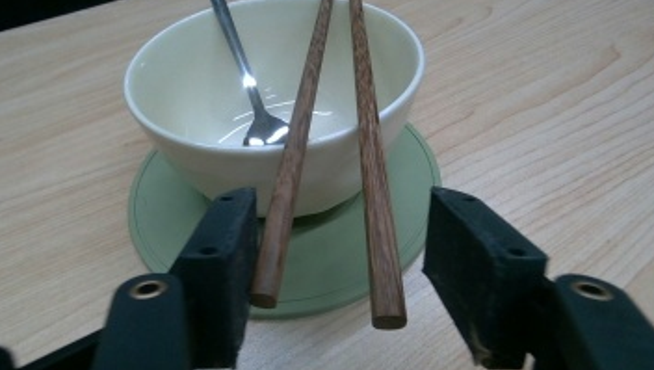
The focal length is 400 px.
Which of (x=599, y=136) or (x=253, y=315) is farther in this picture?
(x=599, y=136)

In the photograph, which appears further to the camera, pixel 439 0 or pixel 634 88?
pixel 439 0

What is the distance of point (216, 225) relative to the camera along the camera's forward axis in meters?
0.079

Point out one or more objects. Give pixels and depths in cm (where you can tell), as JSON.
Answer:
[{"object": "green coaster", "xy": [327, 261], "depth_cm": 17.5}, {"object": "cream bowl", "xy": [272, 114]}, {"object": "metal spoon", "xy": [229, 38], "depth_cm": 19.9}]

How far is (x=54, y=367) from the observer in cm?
5.9

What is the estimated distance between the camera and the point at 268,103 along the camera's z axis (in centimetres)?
22.4

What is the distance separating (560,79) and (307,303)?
8.92 inches

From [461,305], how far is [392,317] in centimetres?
1.5

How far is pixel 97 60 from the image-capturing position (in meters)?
0.313

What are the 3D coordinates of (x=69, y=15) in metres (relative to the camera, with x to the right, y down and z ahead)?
(-0.246, -0.162, 0.374)

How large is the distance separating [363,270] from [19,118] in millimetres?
256

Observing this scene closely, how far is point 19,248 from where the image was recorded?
0.187 metres

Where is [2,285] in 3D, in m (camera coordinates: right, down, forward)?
(-0.148, 0.046, 0.173)

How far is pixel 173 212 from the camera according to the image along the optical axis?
0.197 metres

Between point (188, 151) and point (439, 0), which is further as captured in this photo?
point (439, 0)

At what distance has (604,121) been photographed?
9.47 inches

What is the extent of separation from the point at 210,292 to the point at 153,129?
8.5 centimetres

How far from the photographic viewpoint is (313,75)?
0.432ft
